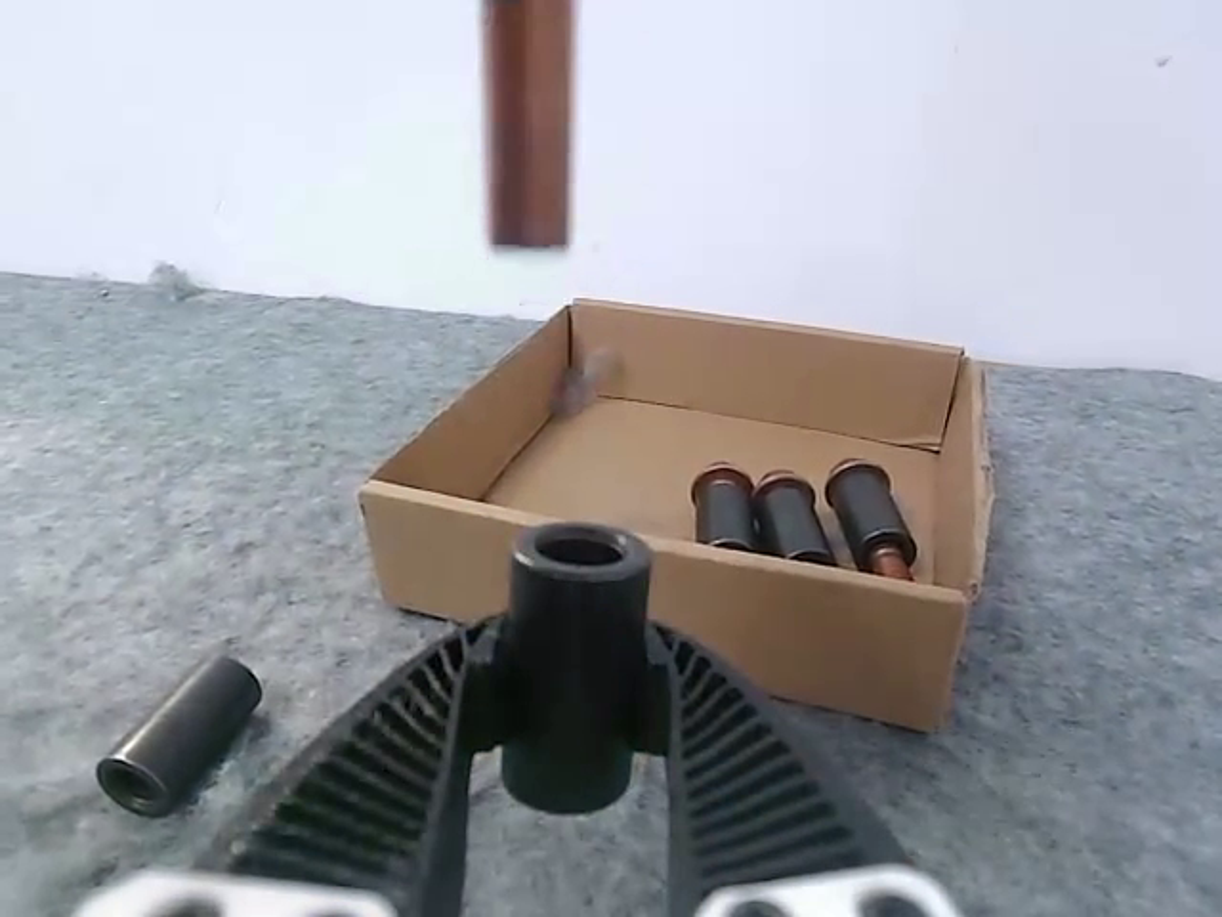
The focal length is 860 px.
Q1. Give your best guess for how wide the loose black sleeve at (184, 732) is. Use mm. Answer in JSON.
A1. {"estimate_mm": 18}

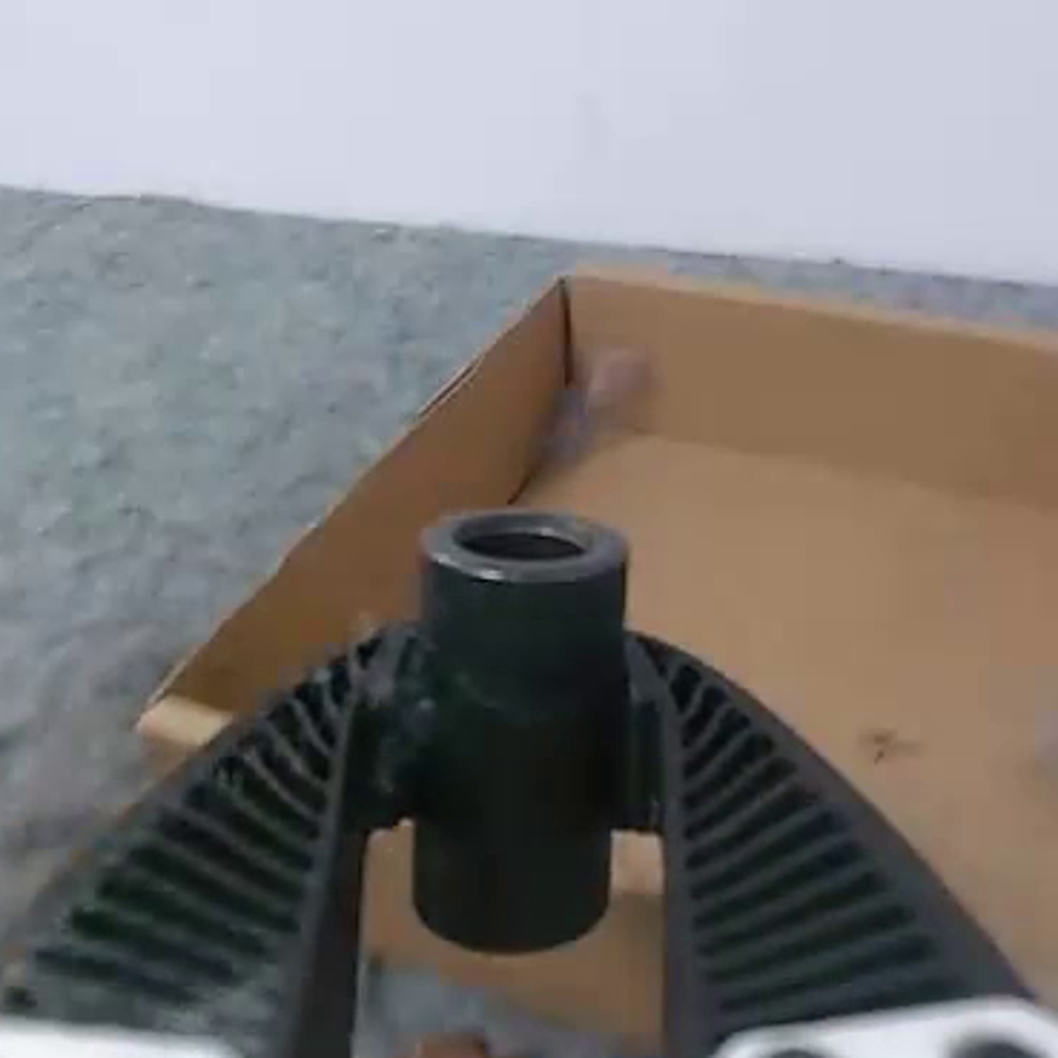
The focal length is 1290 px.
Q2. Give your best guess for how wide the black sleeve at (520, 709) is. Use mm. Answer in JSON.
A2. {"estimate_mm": 19}

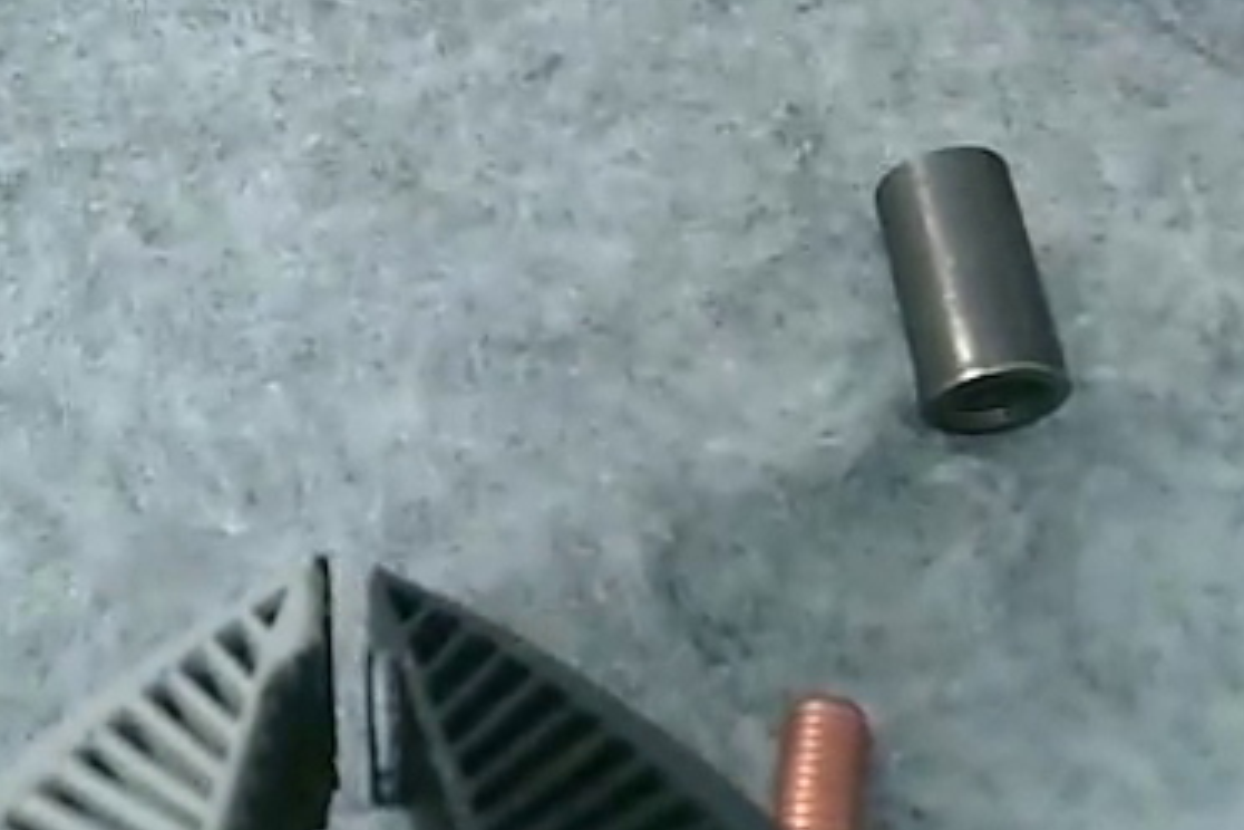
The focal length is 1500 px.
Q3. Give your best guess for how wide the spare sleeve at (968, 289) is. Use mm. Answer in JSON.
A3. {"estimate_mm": 15}

